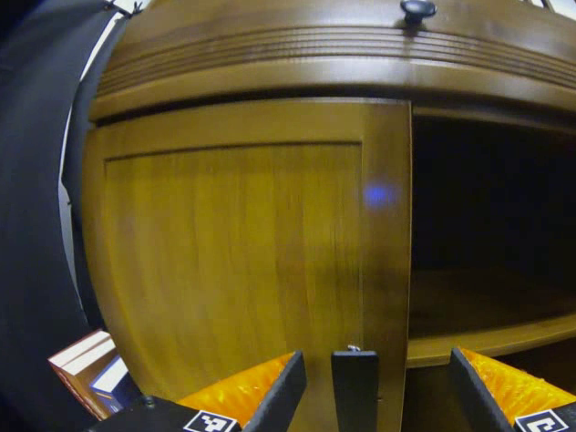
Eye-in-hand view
1. What distance separates the wooden shoe cabinet @ <369, 51> from the camera? Roughly is fine. Reply in plain English.
158 millimeters, roughly.
2. distance the dark bar handle @ <354, 400> and the point at <203, 126>
Roughly is fine. Reply in plain English.
About 229 millimeters, straight-line.
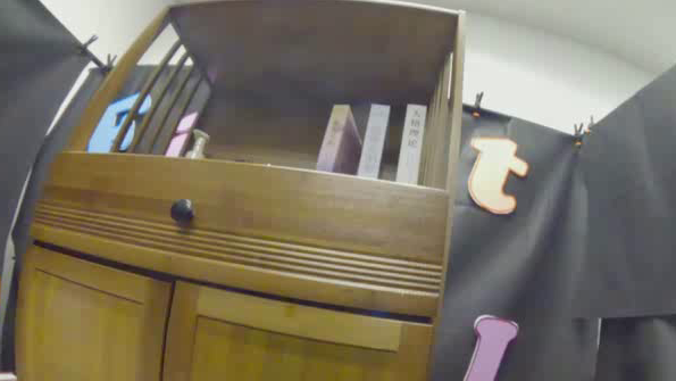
3. What distance separates the point at <606, 316> from the camera? Roughly is fine. Reply in plain English.
690 millimeters, roughly.
4. distance the point at <197, 313> and the point at <376, 276>
Roughly is fine. Reply in plain English.
About 201 millimeters, straight-line.
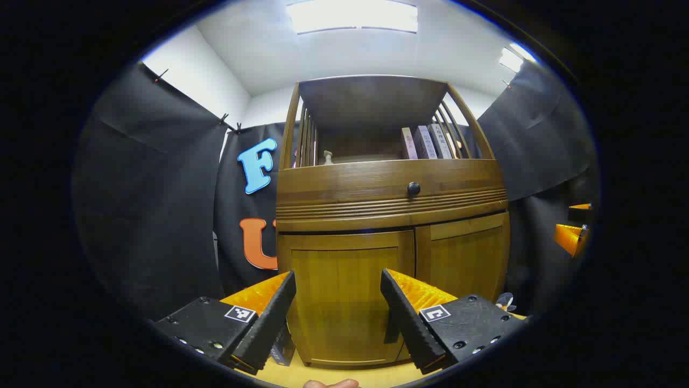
5. What distance separates the dark knob @ <414, 188> from the camera? Roughly is fine. Reply in plain English.
290 millimeters, roughly.
6. distance the small bottle @ <327, 157> and the shoe cabinet @ <391, 216>
Roughly is fine. Reply in plain English.
About 476 millimeters, straight-line.
